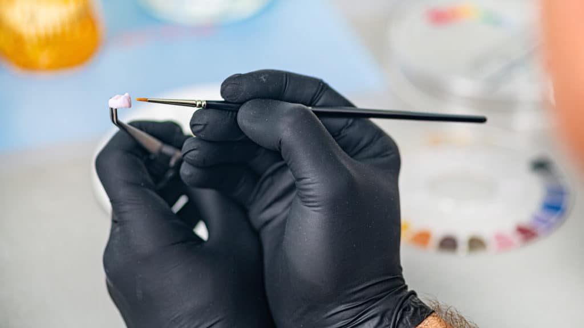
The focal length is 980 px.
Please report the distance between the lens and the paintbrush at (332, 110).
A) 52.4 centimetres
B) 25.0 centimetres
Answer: A)
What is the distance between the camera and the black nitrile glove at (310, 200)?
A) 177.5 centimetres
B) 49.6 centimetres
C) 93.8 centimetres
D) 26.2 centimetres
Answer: B)
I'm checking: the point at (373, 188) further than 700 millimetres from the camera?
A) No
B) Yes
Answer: A)
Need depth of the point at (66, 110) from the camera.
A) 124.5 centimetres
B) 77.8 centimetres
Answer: B)
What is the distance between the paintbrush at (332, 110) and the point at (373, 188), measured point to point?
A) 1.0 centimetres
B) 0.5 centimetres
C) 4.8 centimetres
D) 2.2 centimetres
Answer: C)
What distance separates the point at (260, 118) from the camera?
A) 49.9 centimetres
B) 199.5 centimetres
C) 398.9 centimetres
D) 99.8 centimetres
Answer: A)
